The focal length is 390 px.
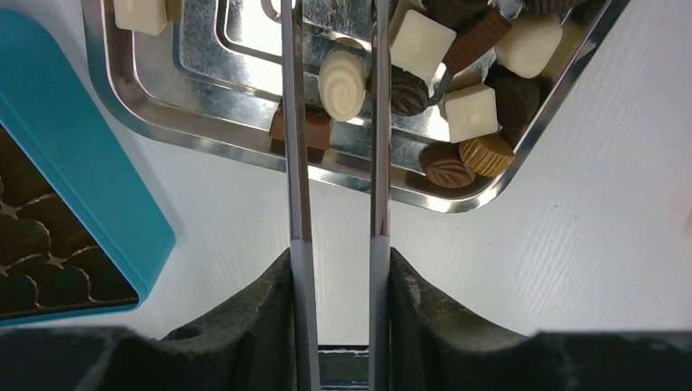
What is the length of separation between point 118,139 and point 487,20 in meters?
0.230

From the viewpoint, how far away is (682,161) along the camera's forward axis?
25.4cm

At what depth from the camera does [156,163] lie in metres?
0.266

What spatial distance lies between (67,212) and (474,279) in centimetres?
30.5

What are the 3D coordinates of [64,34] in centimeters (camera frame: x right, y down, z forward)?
(-15.5, -8.9, 21.6)

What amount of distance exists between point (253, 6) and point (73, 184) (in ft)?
0.447

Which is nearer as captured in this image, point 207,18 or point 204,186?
point 207,18

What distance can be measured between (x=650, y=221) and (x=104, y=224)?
0.370m

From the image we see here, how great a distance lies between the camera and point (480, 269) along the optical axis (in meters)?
0.318

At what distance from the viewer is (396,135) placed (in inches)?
9.78

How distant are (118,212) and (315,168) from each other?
0.126 metres

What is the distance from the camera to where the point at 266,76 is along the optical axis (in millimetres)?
228

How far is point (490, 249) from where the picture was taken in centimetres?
30.4

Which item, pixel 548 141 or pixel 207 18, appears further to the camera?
pixel 548 141

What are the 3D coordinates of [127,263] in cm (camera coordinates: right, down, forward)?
(-13.8, 4.3, 24.6)

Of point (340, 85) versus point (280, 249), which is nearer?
point (340, 85)

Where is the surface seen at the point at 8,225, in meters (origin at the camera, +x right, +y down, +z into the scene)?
(-0.218, 0.019, 0.251)

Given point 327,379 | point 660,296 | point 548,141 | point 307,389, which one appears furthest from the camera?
point 327,379

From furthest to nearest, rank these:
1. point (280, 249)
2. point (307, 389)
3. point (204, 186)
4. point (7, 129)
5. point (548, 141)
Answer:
point (280, 249)
point (204, 186)
point (548, 141)
point (7, 129)
point (307, 389)

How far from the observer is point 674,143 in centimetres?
24.7

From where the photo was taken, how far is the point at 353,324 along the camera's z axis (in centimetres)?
36.5

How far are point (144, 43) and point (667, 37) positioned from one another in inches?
11.19

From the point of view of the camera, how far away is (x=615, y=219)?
0.934 feet
